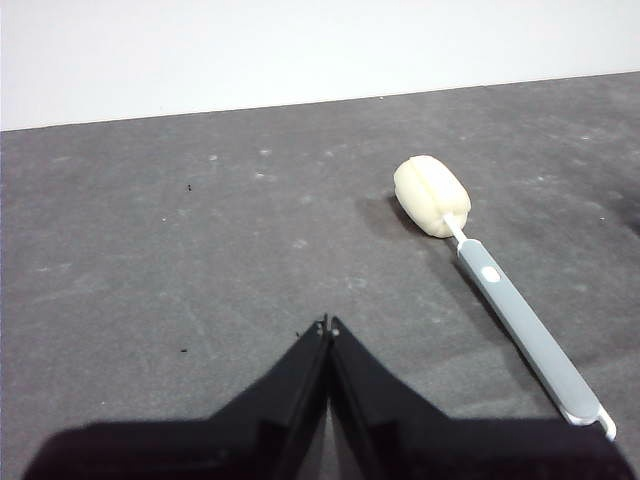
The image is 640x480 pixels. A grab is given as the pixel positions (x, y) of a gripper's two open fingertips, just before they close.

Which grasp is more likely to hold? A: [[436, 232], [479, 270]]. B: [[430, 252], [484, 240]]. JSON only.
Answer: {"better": "B", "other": "too_narrow"}

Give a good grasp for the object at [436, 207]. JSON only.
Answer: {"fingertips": [[424, 257], [487, 243]]}

